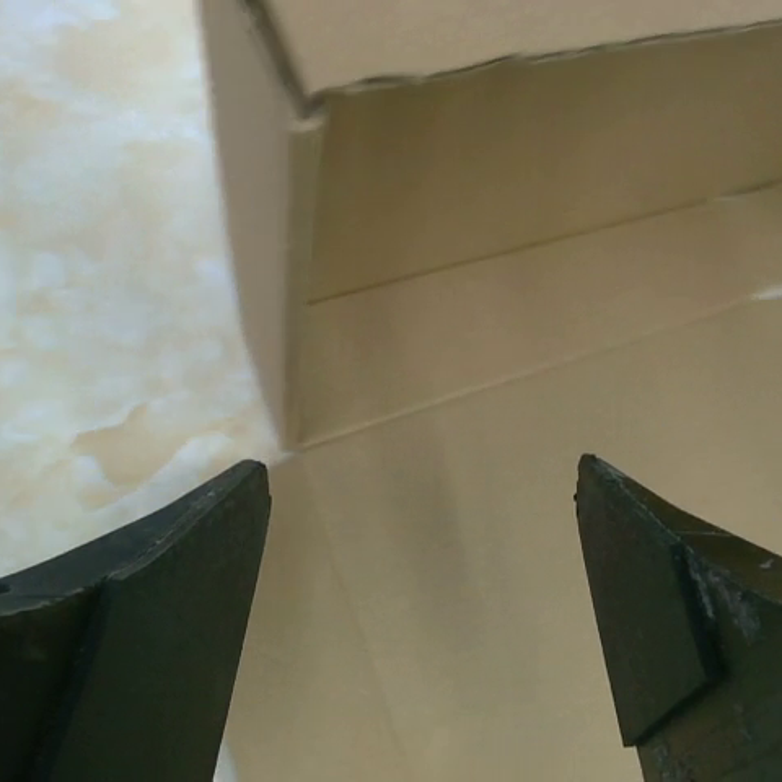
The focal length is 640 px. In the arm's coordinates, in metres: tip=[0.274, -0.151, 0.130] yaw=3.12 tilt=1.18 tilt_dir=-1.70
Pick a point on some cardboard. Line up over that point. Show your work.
Cardboard: at (424, 644)
Spot straight below the gripper: (351, 520)
Error right in the picture ≈ 0.030 m
Error up in the picture ≈ -0.047 m
Picture right, in the arm's axes = (cos(yaw), sin(yaw)) = (cos(3.12), sin(3.12)) = (-1.000, 0.022)
Picture up, in the arm's axes = (-sin(yaw), cos(yaw)) = (-0.022, -1.000)
Move = error right × picture right + error up × picture up = 0.030 × (-1.000, 0.022) + (-0.047) × (-0.022, -1.000) = (-0.029, 0.048) m
Target = tip + move = (0.274, -0.151) + (-0.029, 0.048) = (0.245, -0.103) m
Length of the move = √((-0.029)² + 0.048²) = 0.056 m
Lined up before moving (within 0.02 m)? 0.056 ≥ 0.02, so no
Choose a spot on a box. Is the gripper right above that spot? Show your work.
Box: at (481, 302)
Spot straight below the gripper: (351, 520)
Error right in the picture ≈ 0.057 m
Error up in the picture ≈ 0.100 m
Picture right, in the arm's axes = (cos(yaw), sin(yaw)) = (cos(3.12), sin(3.12)) = (-1.000, 0.022)
Picture up, in the arm's axes = (-sin(yaw), cos(yaw)) = (-0.022, -1.000)
Move = error right × picture right + error up × picture up = 0.057 × (-1.000, 0.022) + 0.100 × (-0.022, -1.000) = (-0.059, -0.099) m
Target = tip + move = (0.274, -0.151) + (-0.059, -0.099) = (0.215, -0.250) m
Length of the move = √((-0.059)² + (-0.099)²) = 0.115 m
Lined up (within 0.02 m)? 0.115 ≥ 0.02, so no
